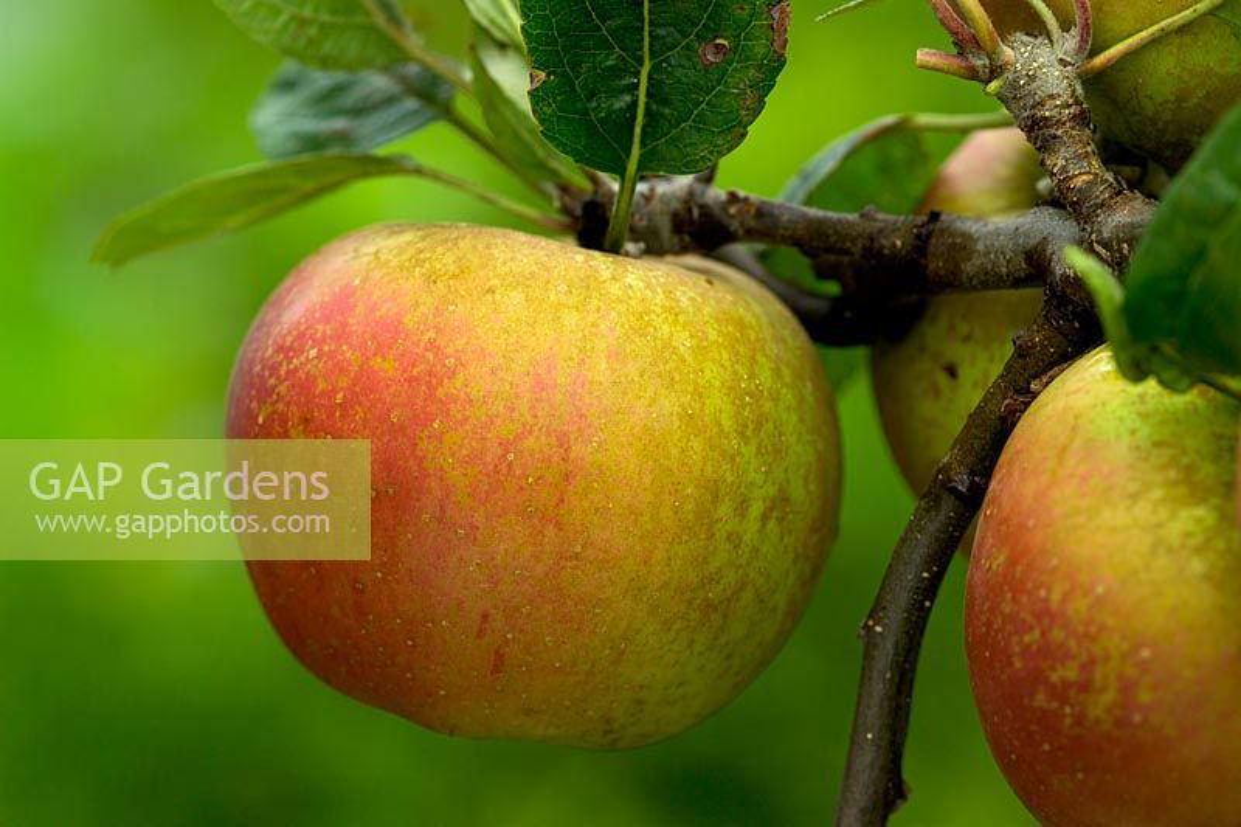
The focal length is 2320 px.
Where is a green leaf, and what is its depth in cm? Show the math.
Location: (236, 200)
Endpoints: (96, 247), (410, 160)
Apparent size = √((410 - 96)² + (247 - 160)²) = 326 px
Physical size ≈ 4.9 cm
Depth = focal length × physical size / apparent size = 2320 × 4.9 / 326 = 34.9 cm
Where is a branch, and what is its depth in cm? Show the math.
Location: (843, 249)
Endpoints: (568, 211), (1136, 239)
Apparent size = √((1136 - 568)² + (239 - 211)²) = 569 px
Physical size ≈ 7.7 cm
Depth = focal length × physical size / apparent size = 2320 × 7.7 / 569 = 31.4 cm
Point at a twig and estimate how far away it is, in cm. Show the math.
Location: (985, 427)
Endpoints: (849, 824), (1072, 67)
Apparent size = √((1072 - 849)² + (824 - 67)²) = 789 px
Physical size ≈ 9.2 cm
Depth = focal length × physical size / apparent size = 2320 × 9.2 / 789 = 27.1 cm
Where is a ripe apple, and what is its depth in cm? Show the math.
Location: (545, 481)
Endpoints: (242, 360), (810, 584)
Apparent size = √((810 - 242)² + (584 - 360)²) = 611 px
Physical size ≈ 7.6 cm
Depth = focal length × physical size / apparent size = 2320 × 7.6 / 611 = 28.9 cm
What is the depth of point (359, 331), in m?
0.291
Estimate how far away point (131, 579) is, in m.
0.419
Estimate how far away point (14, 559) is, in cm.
41.0
